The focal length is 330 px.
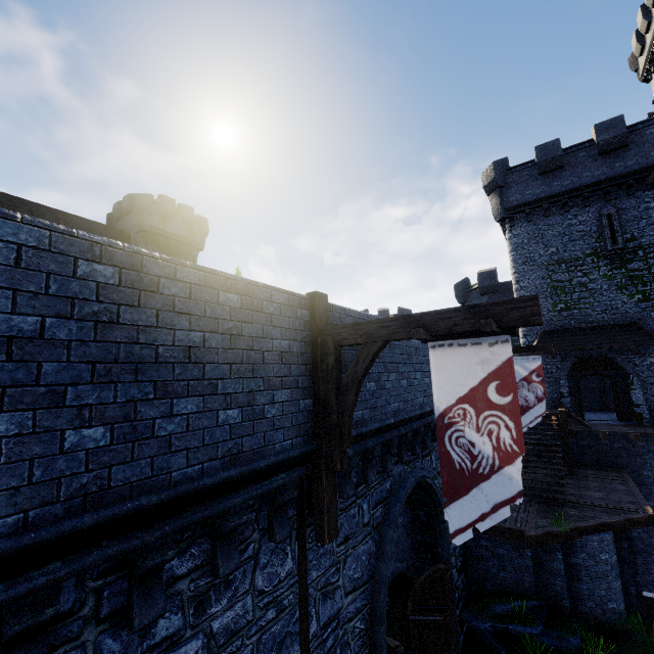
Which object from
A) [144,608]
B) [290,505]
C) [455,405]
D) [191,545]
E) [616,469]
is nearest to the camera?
[144,608]

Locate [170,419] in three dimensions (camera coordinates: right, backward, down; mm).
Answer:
(-1657, -3455, 977)

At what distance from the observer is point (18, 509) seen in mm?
2439

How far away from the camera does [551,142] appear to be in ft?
67.6

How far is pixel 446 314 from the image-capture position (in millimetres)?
4355

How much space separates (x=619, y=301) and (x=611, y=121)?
10512mm

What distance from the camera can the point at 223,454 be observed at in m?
3.93

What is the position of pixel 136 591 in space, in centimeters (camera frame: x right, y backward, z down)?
(-194, -333, 269)

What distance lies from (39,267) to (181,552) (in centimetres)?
343

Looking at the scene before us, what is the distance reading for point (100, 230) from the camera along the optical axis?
3130cm

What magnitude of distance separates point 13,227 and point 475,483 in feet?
18.6

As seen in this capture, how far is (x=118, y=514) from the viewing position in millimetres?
2902

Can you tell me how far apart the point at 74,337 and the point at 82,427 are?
78 centimetres

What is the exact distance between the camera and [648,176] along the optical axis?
18.4 metres

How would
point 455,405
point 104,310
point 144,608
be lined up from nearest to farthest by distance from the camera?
1. point 104,310
2. point 144,608
3. point 455,405

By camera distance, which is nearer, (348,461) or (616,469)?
(348,461)

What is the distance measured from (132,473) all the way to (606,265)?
2480 centimetres

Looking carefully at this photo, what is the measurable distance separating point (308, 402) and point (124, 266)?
3266 millimetres

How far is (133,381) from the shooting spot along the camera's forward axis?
10.5ft

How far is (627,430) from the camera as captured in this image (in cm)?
1614

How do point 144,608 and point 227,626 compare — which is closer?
point 144,608

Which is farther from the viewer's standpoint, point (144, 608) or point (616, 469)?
point (616, 469)

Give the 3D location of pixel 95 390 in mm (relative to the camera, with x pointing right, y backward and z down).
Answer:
(-2078, -2936, 573)
